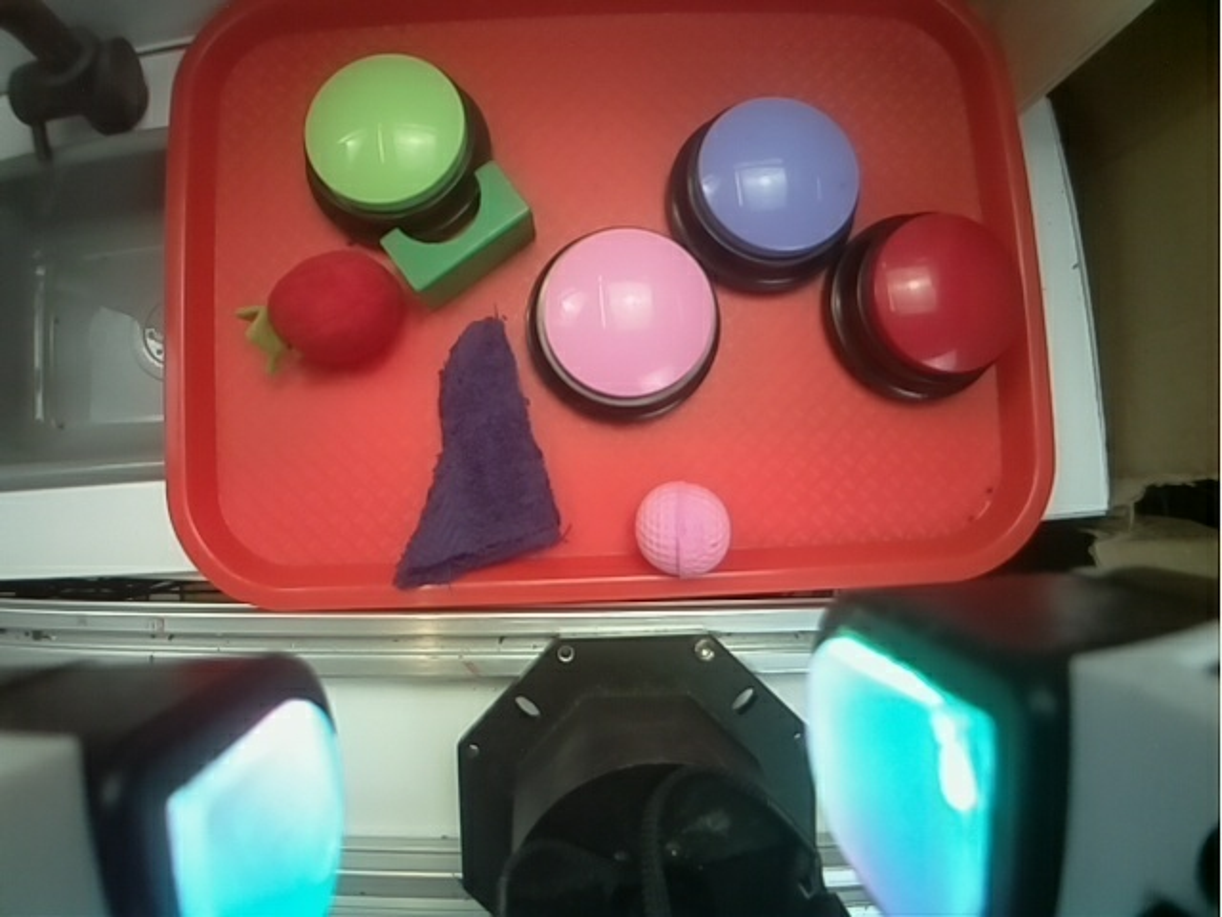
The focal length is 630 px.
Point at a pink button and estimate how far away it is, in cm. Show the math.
Pixel: (625, 316)
Opposite edges: (560, 252), (691, 383)
Span in the image = √((691 - 560)² + (383 - 252)²) = 185 px
Physical span ≈ 7.7 cm
Depth = focal length · physical span / span in the image = 630 · 7.7 / 185 = 26.2 cm
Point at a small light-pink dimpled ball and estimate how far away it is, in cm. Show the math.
Pixel: (680, 526)
Opposite edges: (634, 530), (730, 530)
Span in the image = 730 - 634 = 96 px
Physical span ≈ 3.9 cm
Depth = focal length · physical span / span in the image = 630 · 3.9 / 96 = 25.6 cm
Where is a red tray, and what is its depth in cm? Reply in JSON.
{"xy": [858, 478], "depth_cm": 28.8}
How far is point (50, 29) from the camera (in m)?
0.247
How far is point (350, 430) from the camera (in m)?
0.290
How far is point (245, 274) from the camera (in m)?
0.291
